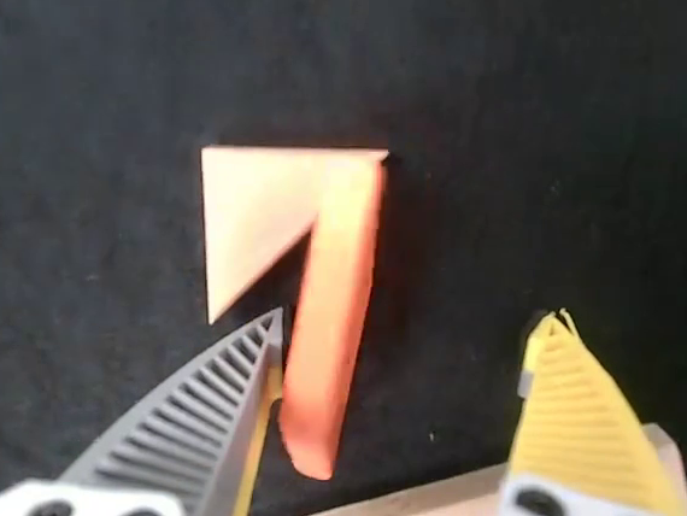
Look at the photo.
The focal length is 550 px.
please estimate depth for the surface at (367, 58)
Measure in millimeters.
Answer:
Maybe 99 millimeters.
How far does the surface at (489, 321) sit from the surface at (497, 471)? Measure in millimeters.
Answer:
Somewhere around 36 millimeters.
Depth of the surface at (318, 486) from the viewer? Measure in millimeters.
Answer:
It's roughly 127 millimeters from the lens.
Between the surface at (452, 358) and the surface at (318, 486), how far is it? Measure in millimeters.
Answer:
That's roughly 43 millimeters.
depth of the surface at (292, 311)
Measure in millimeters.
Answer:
117 millimeters or so.
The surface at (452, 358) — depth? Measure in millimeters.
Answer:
Maybe 117 millimeters.
